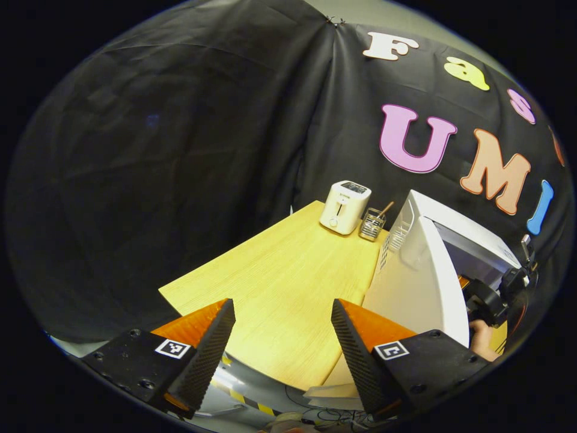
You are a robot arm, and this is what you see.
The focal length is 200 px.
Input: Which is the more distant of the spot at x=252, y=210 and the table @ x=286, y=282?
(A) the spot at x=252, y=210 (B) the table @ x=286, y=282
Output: (A)
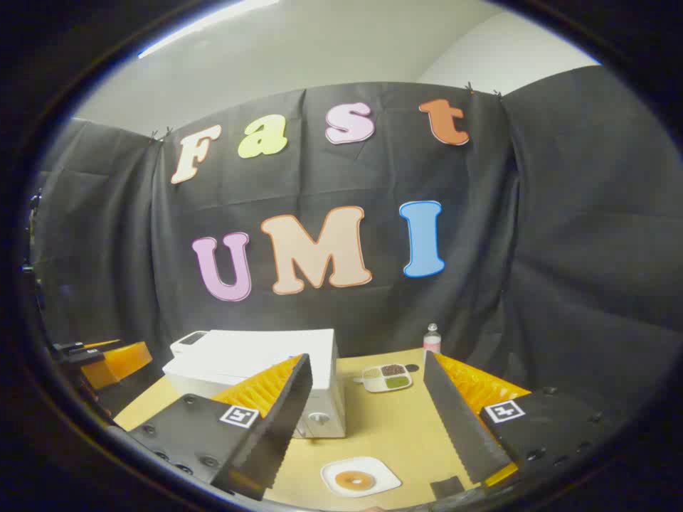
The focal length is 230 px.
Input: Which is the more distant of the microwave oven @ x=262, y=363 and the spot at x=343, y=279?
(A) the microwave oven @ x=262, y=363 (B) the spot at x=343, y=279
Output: (B)
